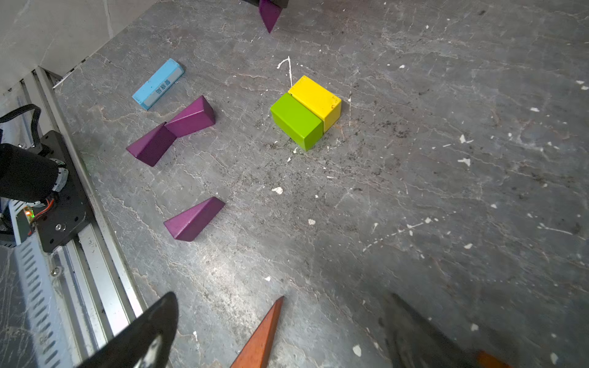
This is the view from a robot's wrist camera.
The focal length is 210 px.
<question>Which way to the light-blue bar from the tool tip, left or right?</question>
<answer>left</answer>
<question>Relative to the gripper, where exactly is the green brick: left/right, above/below, ahead/behind (inches)?</question>
<answer>0.5 inches to the right, then 1.8 inches up, then 7.0 inches forward</answer>
<question>To center the orange wedge on the gripper's axis, what sideways and vertical motion is required (inches)?</question>
<answer>0.8 inches to the left, then 3.8 inches down</answer>
